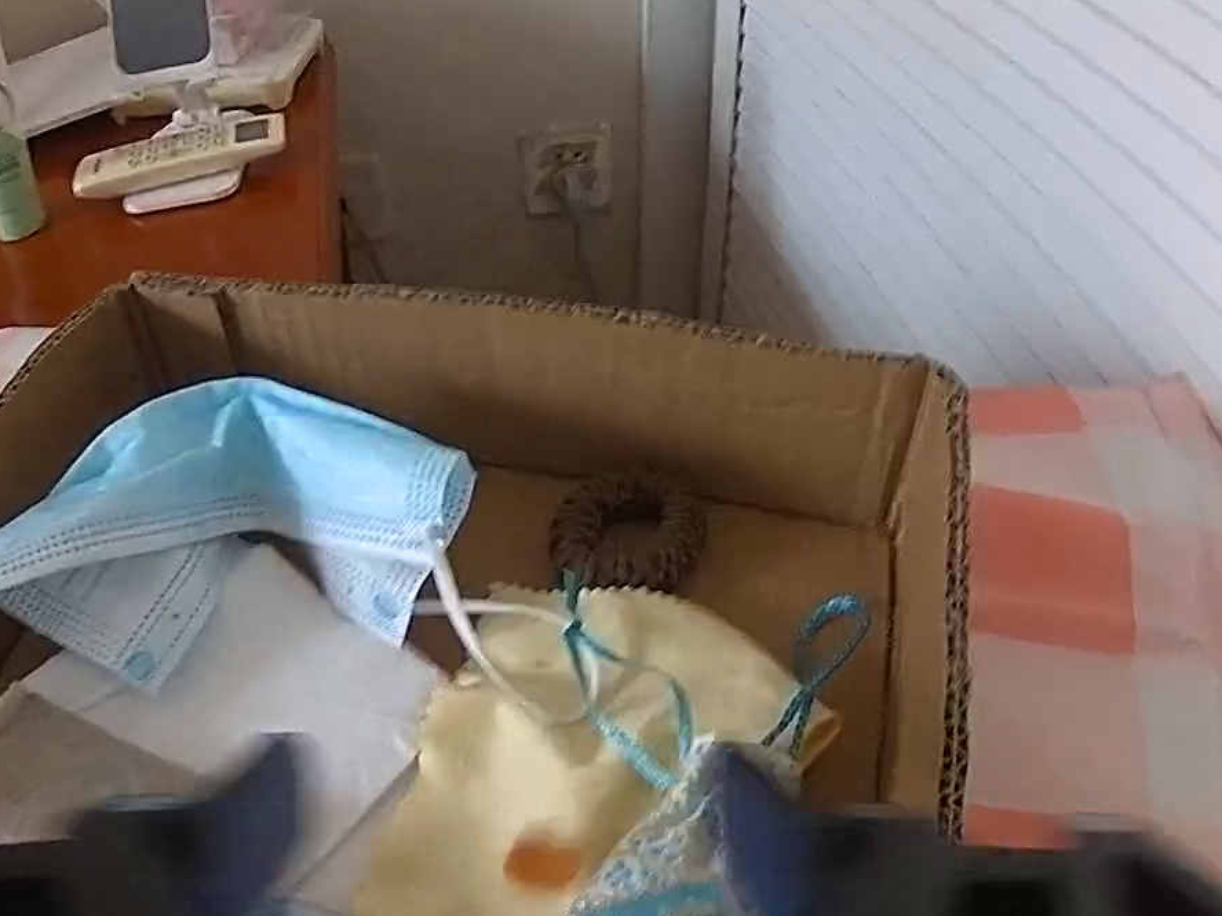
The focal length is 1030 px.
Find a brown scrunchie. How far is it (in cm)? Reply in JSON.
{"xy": [631, 531], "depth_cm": 28.4}
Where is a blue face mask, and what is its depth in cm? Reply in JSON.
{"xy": [232, 503], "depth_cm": 27.0}
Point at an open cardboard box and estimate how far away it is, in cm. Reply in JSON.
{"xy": [549, 365], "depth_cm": 28.3}
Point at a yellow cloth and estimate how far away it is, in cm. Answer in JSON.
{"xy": [493, 792], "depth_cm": 22.5}
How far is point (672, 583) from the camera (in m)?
0.273
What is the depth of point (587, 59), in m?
0.840
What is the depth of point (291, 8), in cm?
76.3
